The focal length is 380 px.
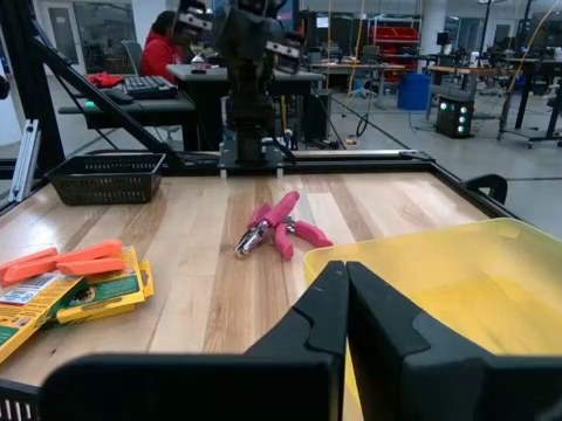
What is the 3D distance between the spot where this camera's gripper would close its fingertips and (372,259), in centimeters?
26.1

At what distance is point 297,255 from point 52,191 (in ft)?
1.520

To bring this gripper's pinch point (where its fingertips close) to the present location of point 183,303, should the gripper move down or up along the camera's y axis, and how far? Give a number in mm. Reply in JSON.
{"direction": "down", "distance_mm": 73}

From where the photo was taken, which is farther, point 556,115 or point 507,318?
point 556,115

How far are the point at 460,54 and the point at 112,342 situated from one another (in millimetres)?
5647

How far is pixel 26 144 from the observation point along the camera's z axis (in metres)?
0.665

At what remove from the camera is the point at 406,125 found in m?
5.330

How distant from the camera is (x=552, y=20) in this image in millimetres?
3998

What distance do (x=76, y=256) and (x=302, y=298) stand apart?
14.27 inches

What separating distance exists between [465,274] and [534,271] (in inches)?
2.70

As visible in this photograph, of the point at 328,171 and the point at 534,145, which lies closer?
the point at 328,171

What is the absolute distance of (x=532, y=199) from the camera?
2853mm

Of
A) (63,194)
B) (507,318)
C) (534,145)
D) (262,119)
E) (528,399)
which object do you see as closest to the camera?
(528,399)

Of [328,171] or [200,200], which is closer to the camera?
[200,200]

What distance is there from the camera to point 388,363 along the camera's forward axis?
0.207ft

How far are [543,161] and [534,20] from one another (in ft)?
5.663

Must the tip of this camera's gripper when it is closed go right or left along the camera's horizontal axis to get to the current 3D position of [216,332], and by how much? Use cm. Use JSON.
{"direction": "left", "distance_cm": 7.6}

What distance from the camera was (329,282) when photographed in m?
0.088

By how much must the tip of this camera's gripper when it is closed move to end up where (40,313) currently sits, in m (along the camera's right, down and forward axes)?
(-0.218, 0.067, 0.222)

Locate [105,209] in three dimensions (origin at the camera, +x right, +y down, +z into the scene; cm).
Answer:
(-26.3, -0.1, 59.6)

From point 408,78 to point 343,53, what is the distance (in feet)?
3.914

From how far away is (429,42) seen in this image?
536.3cm

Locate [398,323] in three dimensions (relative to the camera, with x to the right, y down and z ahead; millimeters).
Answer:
(21, 20, 67)

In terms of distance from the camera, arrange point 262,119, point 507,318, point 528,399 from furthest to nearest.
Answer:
point 262,119 > point 507,318 > point 528,399

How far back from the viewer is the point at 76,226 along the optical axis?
545 millimetres

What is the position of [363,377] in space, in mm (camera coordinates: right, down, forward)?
(18, 37, 82)

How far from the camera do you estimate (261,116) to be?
0.708m
